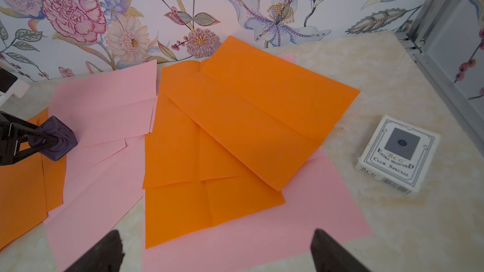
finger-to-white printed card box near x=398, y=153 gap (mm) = 295
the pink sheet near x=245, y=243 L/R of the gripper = right
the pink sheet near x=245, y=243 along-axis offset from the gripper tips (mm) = 106
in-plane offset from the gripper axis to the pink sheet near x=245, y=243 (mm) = 37 to the right and 146 down
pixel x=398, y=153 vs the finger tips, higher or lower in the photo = higher
